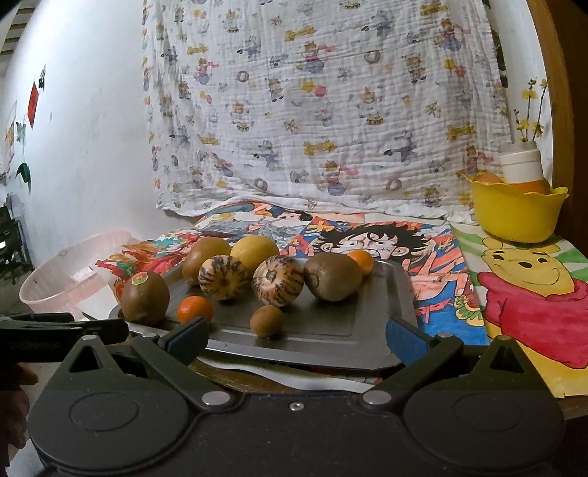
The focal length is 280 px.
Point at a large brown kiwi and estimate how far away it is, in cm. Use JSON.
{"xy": [145, 298], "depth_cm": 23.1}
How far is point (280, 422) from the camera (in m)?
0.048
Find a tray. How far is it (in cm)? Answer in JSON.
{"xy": [323, 330], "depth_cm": 23.3}
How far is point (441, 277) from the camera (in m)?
0.267
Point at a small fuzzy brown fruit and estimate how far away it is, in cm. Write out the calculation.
Location: (266, 320)
Endpoints: (261, 338), (272, 305)
Apparent size = √((272 − 261)² + (338 − 305)²) = 35 px
True size ≈ 3.0 cm
Distance = focal length × true size / apparent size = 280 × 3.0 / 35 = 24.0 cm
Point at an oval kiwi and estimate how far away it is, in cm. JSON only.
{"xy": [333, 277], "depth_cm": 26.3}
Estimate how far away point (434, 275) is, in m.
0.279
